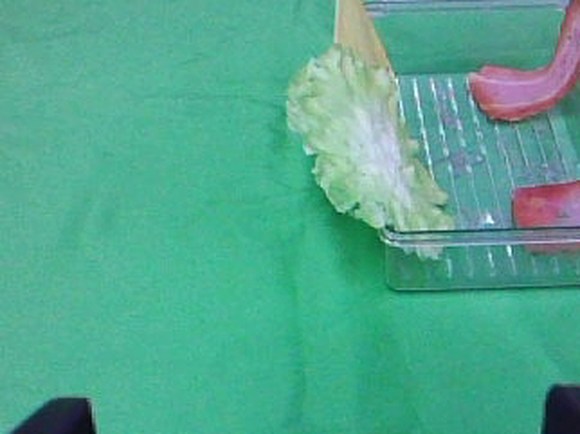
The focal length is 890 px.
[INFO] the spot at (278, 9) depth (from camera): 615 mm
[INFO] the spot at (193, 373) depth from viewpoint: 419 mm
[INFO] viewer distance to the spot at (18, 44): 593 mm
